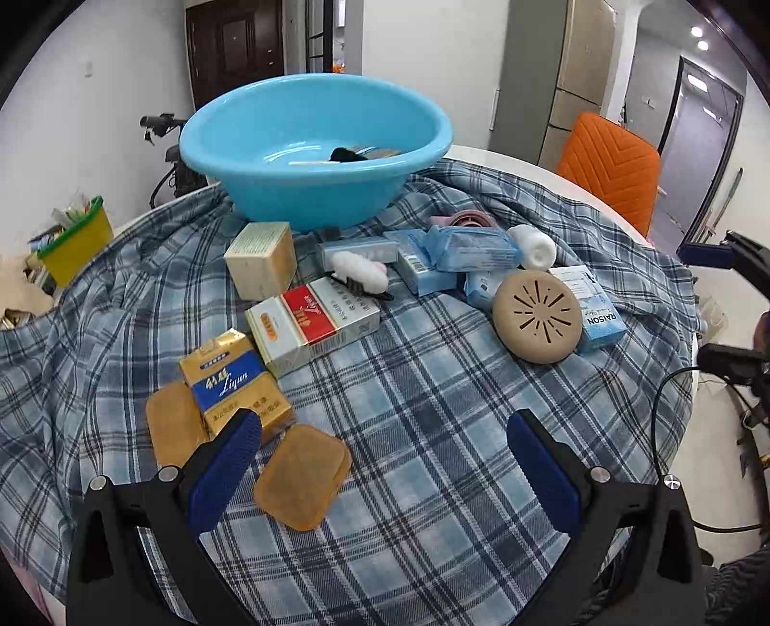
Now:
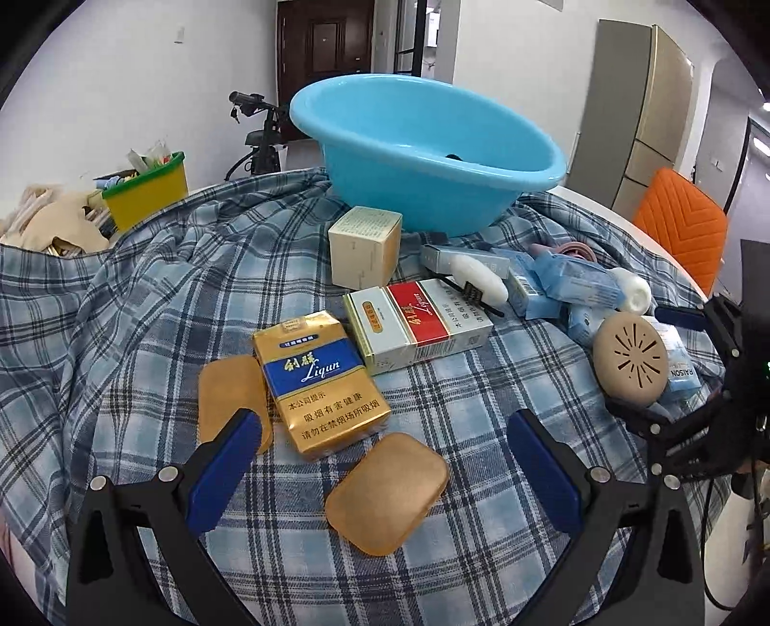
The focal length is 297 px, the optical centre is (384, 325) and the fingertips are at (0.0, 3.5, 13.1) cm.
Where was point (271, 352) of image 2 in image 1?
[195, 375]
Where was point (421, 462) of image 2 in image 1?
[324, 447]
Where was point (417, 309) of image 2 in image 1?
[307, 311]
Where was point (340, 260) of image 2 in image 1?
[240, 278]
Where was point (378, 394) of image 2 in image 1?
[280, 394]
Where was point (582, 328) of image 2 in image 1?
[479, 294]
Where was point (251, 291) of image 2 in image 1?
[175, 322]
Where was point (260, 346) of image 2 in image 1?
[186, 372]
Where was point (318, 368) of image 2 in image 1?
[231, 381]
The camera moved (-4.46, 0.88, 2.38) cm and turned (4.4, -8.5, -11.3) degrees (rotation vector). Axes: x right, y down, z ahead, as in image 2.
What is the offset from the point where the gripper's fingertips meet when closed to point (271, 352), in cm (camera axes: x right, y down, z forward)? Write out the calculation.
Match in image 1: (195, 375)
Lens distortion: too large to triangulate
Estimated depth ~ 17.0 cm
Right of the camera ~ -6.8 cm
Down from the camera ~ 1.6 cm
From the fingertips = (right, down, depth) - fingertips = (-6.8, 1.6, 17.0) - (0.0, 3.5, 13.1) = (-6.8, -1.9, 3.9) cm
Is that point where the fingertips would close? no
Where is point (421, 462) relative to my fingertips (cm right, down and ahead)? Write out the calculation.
Match in image 1: (324, 447)
Lens distortion: too large to triangulate
Estimated depth ~ 13.3 cm
Right of the camera ~ 1.8 cm
Down from the camera ~ 6.6 cm
From the fingertips = (right, down, depth) - fingertips = (1.8, 6.6, 13.3) - (0.0, 3.5, 13.1) = (1.8, 3.1, 0.2) cm
Is that point where the fingertips would close? no
